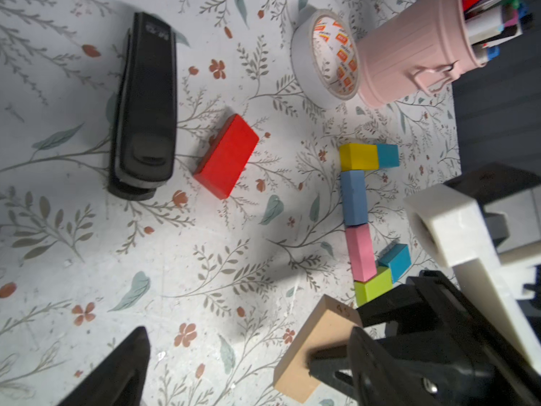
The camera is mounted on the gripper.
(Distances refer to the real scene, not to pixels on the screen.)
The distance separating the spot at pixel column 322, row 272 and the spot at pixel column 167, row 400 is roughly 18 cm.
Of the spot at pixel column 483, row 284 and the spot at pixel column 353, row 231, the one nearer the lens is the spot at pixel column 483, row 284.
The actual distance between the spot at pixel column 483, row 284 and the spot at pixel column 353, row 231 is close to 16 cm.
